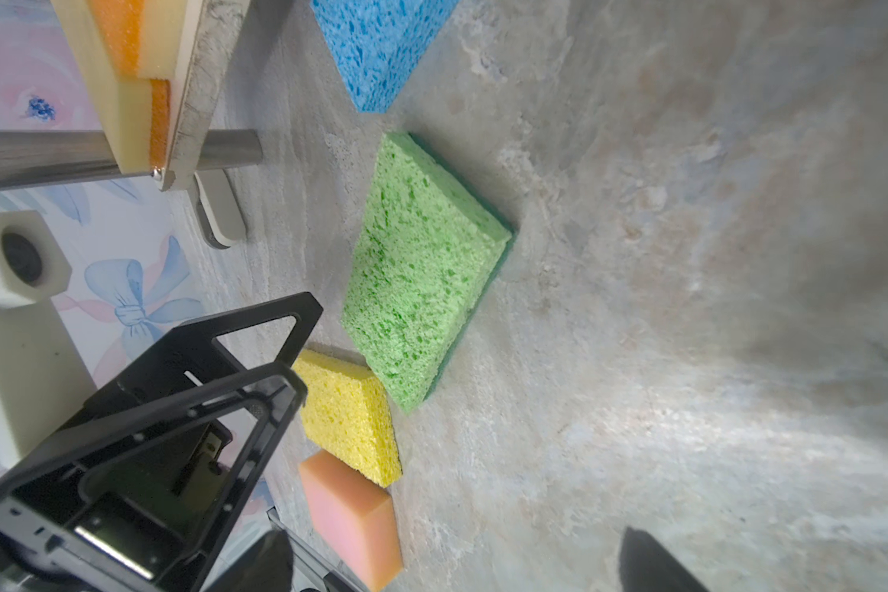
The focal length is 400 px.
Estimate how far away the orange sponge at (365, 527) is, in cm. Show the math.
Real span ≈ 11.6 cm
Opposite edges: (304, 461), (402, 567)
Span in the image = √((402 - 304)² + (567 - 461)²) = 144 px
Distance from the camera = focal length × real span / span in the image = 400 × 11.6 / 144 = 32.2 cm
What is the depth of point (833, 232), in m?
0.095
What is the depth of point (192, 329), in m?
0.220
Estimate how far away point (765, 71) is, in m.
0.095
